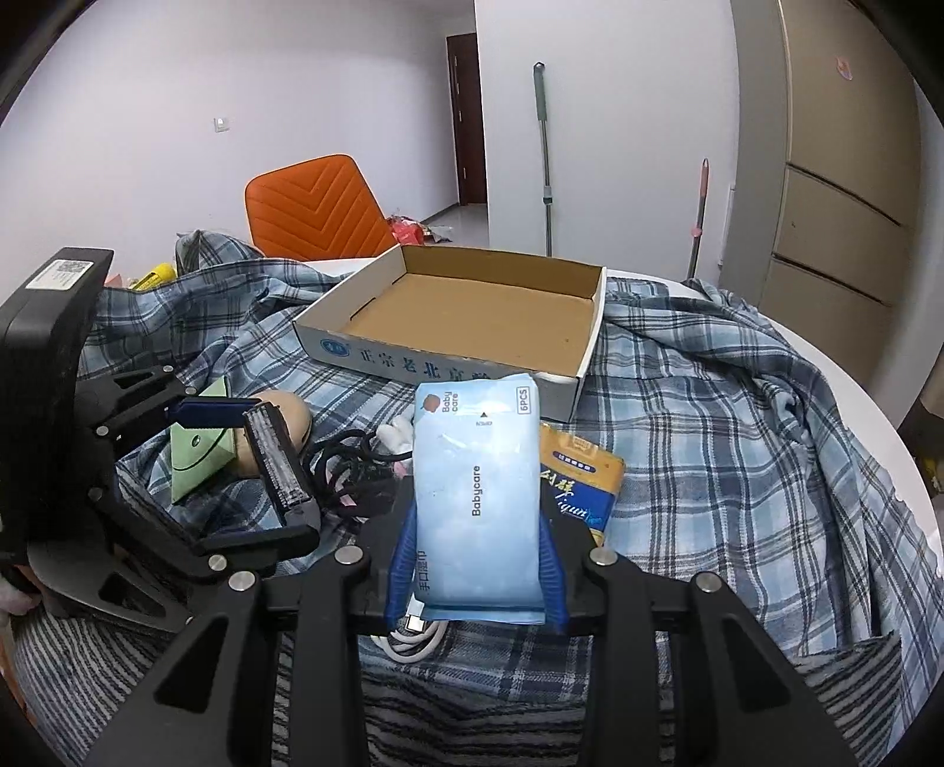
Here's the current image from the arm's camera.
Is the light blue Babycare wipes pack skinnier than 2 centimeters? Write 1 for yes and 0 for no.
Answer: 0
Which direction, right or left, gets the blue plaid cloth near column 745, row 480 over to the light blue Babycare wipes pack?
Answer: left
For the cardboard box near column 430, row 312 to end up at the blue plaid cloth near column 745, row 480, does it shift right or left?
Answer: right
